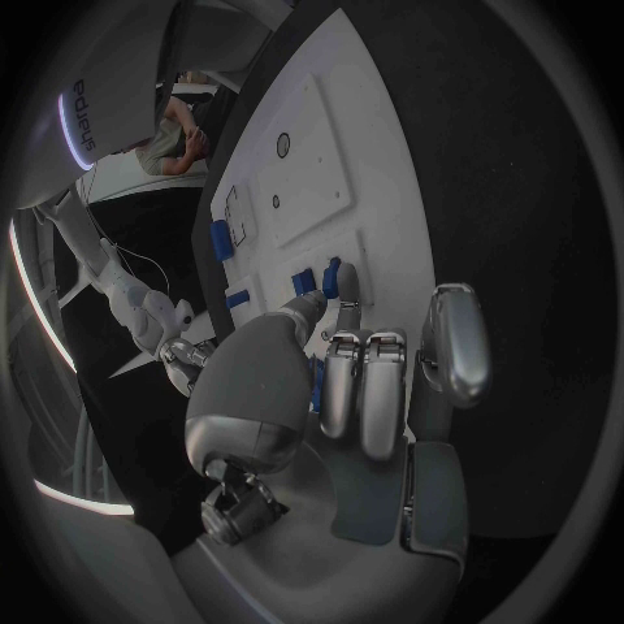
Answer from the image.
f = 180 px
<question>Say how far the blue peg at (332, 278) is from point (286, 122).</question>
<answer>13.1 cm.</answer>
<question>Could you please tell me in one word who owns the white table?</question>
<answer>Unknown</answer>
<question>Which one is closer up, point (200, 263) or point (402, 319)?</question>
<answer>Point (402, 319).</answer>
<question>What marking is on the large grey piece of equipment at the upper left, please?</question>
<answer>The word "sharpa"</answer>
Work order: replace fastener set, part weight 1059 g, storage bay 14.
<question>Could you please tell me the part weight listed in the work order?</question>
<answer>1059 g</answer>
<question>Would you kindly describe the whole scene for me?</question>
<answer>A grey and metallic robot hand reaches over a white table holding flat white panels and several blue pieces. Another robotic arm is visible on the left, and part of a person can be seen in the background. The view is round and distorted, with dark areas around the edges.</answer>
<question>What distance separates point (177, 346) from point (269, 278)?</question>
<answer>21.8 cm.</answer>
